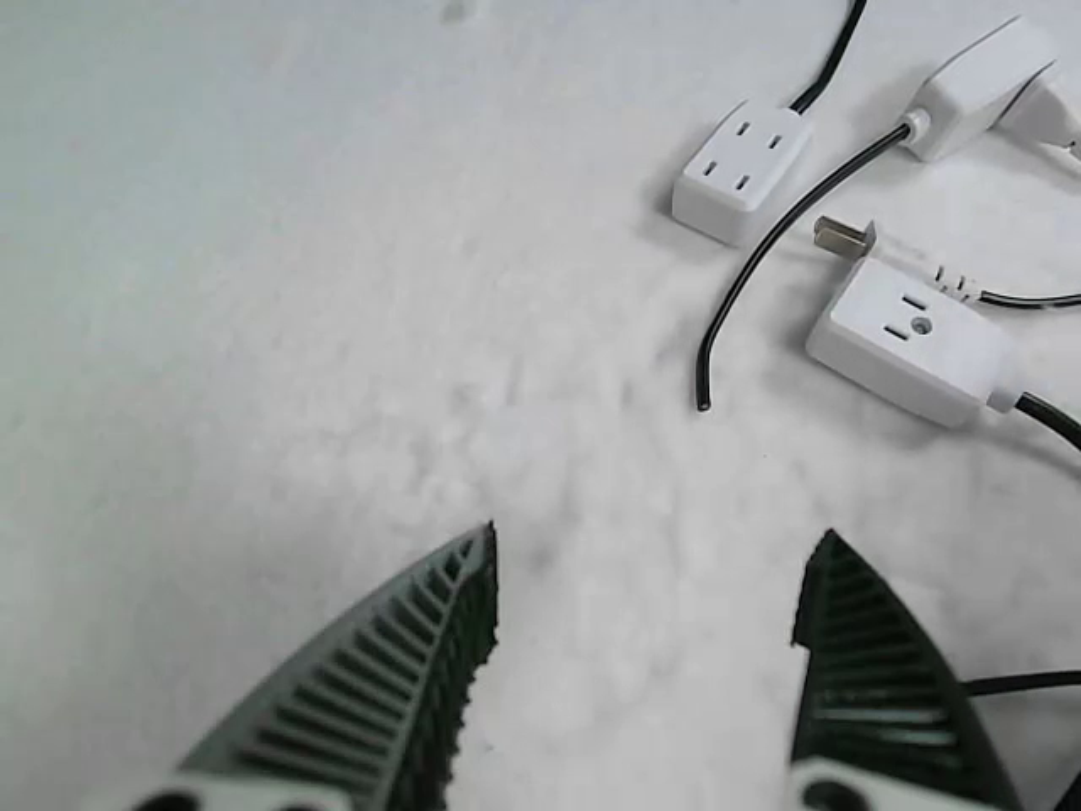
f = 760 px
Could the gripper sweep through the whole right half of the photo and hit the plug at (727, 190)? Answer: Yes.
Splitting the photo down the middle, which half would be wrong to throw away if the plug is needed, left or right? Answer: Right.
